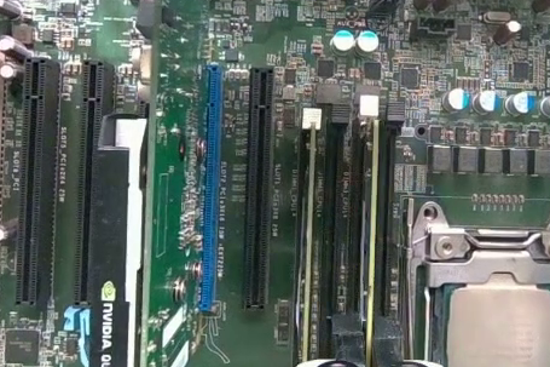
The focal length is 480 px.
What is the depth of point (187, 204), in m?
0.147
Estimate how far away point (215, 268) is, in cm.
18.4
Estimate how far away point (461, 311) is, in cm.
18.5
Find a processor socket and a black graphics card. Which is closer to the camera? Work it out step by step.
Processor socket: pixel (499, 322), depth ≈ 18.6 cm
Black graphics card: pixel (113, 268), depth ≈ 11.4 cm
Compare the depths: 11.4 < 18.6
Answer: black graphics card
